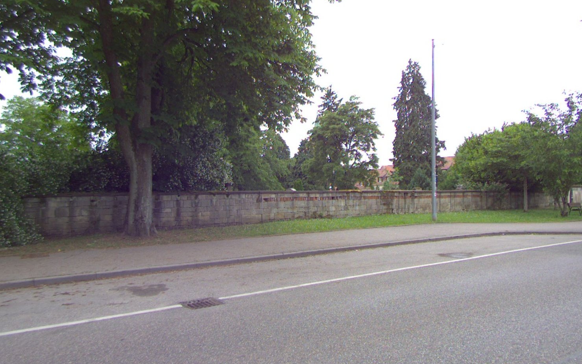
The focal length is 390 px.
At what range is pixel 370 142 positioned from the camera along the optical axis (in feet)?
182

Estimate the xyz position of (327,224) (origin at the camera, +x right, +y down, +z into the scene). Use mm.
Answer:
(1383, 1536, 14828)

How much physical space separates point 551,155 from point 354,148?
37938mm

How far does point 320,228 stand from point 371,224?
250 cm

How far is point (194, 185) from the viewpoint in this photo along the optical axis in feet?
50.0

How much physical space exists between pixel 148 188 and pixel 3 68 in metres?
4.91

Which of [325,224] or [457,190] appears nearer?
[325,224]

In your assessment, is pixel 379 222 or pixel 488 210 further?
pixel 488 210

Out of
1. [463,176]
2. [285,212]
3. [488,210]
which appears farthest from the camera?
[463,176]

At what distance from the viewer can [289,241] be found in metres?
10.9

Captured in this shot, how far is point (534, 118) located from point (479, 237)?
1218 cm

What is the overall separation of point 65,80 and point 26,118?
42.0 m

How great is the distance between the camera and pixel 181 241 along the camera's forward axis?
1076 centimetres

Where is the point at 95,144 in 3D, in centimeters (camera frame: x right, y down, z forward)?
(-685, -126, 1316)

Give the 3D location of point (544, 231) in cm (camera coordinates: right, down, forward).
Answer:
(955, 177, 1531)

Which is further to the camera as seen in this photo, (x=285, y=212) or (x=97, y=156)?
(x=285, y=212)

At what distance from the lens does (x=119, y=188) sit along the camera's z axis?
551 inches

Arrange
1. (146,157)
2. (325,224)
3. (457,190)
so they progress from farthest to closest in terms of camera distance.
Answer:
1. (457,190)
2. (325,224)
3. (146,157)

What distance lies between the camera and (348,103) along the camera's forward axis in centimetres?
5527

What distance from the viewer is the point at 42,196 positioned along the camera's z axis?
11844 mm

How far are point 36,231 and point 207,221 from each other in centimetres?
597

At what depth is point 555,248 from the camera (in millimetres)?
10529

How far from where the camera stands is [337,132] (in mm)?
59686
